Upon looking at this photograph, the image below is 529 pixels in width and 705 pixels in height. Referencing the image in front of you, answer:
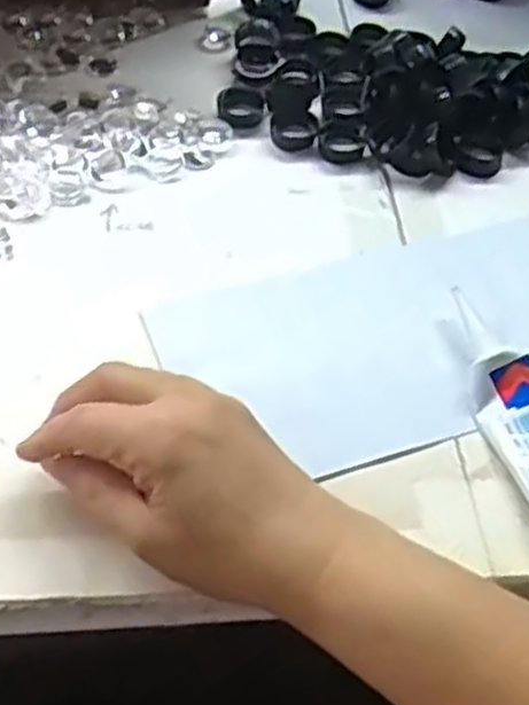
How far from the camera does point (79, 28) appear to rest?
57.7 cm

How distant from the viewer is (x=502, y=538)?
0.386 m

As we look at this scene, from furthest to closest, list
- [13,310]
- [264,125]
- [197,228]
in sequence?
[264,125] > [197,228] > [13,310]

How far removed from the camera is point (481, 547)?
0.383 m

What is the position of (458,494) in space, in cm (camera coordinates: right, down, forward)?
(8.5, 6.3, 39.8)

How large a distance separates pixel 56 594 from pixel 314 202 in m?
0.260

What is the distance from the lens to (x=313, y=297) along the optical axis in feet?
1.523

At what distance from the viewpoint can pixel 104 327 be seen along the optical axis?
43.4cm

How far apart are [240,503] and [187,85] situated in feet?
1.076

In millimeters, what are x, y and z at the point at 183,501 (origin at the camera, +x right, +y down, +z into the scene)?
(-30, 54, 324)

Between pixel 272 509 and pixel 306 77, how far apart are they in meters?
0.338

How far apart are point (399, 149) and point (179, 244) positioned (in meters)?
0.145

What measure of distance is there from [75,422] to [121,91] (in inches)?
10.66

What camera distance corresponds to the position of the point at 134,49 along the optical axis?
577 mm

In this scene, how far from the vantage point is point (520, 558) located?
379mm

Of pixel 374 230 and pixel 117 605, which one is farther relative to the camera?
pixel 374 230

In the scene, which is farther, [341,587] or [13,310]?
[13,310]

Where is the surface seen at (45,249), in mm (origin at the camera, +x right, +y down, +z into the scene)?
(-114, -54, 463)

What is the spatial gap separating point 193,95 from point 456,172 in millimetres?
167

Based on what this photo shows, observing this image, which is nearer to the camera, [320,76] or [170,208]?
[170,208]

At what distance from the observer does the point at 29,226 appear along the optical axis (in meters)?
0.472

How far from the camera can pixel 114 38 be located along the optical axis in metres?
0.579

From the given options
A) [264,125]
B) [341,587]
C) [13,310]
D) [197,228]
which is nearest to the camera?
[341,587]
